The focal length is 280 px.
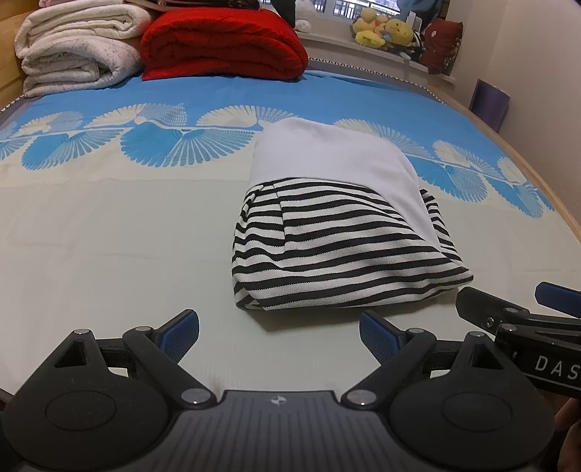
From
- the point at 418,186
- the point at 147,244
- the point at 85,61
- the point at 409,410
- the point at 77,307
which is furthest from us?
the point at 85,61

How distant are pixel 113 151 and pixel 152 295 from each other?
336 mm

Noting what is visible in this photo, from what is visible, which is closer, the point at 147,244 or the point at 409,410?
the point at 409,410

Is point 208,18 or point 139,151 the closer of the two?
point 139,151

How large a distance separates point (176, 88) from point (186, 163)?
431 mm

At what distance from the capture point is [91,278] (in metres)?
0.259

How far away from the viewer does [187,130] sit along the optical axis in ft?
1.701

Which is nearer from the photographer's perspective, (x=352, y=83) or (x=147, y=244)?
(x=147, y=244)

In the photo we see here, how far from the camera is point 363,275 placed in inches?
10.41

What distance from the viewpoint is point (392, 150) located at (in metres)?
0.390

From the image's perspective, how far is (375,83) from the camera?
0.992 m

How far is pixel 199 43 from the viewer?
69.3cm

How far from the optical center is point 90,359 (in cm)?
6.0

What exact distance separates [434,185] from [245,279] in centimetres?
44.8

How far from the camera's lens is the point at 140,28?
0.645 meters

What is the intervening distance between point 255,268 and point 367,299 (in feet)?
0.354

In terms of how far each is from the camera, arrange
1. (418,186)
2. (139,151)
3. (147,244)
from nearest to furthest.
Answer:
(147,244), (418,186), (139,151)

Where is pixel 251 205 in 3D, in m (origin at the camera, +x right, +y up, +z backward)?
(-0.041, 0.033, -0.297)

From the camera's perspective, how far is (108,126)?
50.5 centimetres

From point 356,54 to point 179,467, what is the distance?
4.957ft

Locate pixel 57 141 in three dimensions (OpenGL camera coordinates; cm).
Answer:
(-52.2, 22.2, -44.9)

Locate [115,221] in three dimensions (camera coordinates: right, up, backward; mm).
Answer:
(-231, 22, -323)

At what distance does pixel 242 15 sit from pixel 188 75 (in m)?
0.267
